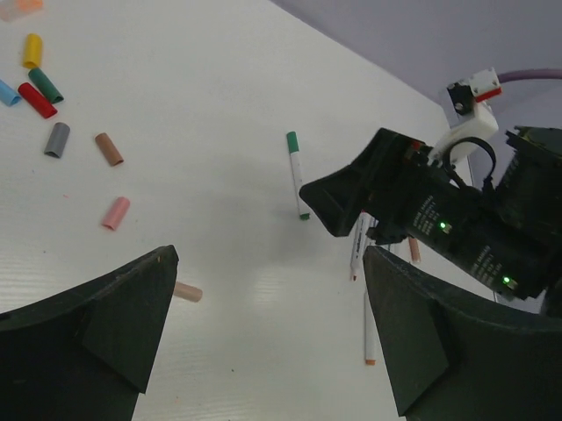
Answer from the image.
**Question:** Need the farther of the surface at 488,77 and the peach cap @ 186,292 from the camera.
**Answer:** The peach cap @ 186,292.

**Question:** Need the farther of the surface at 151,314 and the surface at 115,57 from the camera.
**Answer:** The surface at 115,57.

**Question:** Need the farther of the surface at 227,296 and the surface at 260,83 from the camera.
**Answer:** The surface at 260,83.

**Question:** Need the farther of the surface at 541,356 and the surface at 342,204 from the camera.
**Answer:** The surface at 342,204.

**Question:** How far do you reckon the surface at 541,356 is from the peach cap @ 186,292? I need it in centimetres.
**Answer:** Roughly 31.6 centimeters.

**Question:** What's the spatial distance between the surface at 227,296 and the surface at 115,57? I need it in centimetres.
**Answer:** Roughly 27.4 centimeters.

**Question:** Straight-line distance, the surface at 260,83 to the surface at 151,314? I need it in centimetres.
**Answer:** Roughly 40.2 centimeters.

